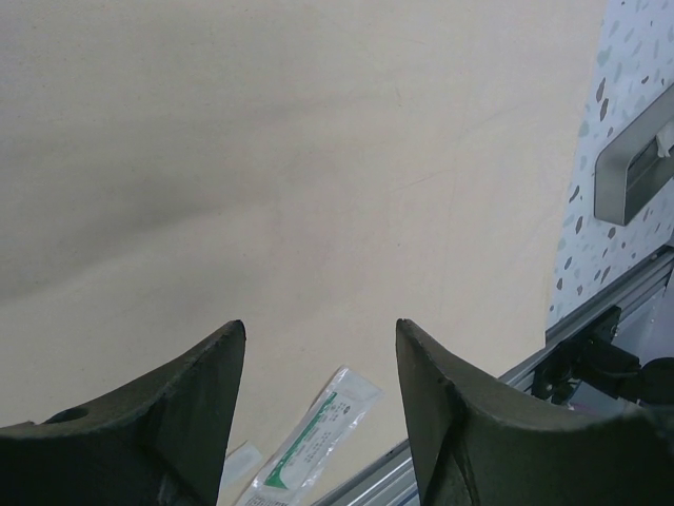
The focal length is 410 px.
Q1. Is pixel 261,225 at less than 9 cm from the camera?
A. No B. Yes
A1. A

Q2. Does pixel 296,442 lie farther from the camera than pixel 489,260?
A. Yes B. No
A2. B

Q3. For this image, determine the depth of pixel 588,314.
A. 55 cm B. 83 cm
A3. A

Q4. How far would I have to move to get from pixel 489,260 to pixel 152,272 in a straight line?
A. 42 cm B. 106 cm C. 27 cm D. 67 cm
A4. C

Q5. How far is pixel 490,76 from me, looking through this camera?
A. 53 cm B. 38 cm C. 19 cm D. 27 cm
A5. D

